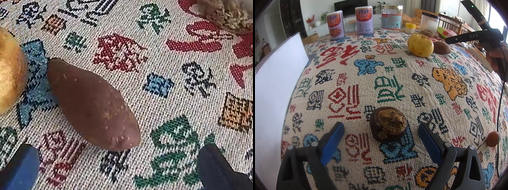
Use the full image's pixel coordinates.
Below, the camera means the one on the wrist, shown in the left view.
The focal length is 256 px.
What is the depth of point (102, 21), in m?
0.247
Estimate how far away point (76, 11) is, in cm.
25.3
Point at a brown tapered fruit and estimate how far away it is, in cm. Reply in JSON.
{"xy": [93, 104], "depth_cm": 16.1}
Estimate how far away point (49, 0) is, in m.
0.259
